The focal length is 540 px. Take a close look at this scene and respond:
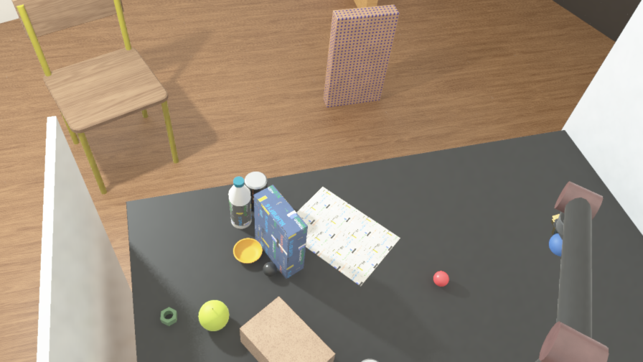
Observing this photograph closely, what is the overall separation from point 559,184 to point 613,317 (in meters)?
0.475

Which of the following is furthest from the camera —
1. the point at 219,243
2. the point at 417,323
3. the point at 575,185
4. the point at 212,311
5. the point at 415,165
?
the point at 415,165

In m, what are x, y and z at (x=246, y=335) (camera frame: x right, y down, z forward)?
(-0.183, 0.377, 1.316)

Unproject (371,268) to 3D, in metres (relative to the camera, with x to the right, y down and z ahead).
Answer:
(0.144, 0.252, 1.558)

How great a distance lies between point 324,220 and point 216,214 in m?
0.327

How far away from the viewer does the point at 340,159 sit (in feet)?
9.446

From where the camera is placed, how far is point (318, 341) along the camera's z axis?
1320mm

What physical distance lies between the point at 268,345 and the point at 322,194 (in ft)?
1.819

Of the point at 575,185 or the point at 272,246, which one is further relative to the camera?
the point at 272,246

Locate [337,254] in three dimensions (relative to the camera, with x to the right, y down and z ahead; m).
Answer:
(0.047, 0.216, 1.577)

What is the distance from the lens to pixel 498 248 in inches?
64.40

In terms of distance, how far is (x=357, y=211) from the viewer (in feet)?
5.507

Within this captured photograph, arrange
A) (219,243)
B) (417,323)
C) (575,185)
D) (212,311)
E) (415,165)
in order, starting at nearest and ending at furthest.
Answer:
(575,185) < (212,311) < (417,323) < (219,243) < (415,165)

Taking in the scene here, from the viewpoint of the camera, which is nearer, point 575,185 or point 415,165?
point 575,185

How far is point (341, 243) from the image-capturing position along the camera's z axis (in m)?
1.603

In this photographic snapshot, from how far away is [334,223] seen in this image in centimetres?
164.5

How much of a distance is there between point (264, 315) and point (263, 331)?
0.041 metres

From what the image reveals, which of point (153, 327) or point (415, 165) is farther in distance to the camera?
point (415, 165)

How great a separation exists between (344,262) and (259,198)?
33.6 cm

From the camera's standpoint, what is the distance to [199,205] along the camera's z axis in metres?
1.647

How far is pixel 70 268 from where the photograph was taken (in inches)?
48.22

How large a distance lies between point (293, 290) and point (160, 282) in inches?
14.45

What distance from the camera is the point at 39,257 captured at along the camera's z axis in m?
2.386
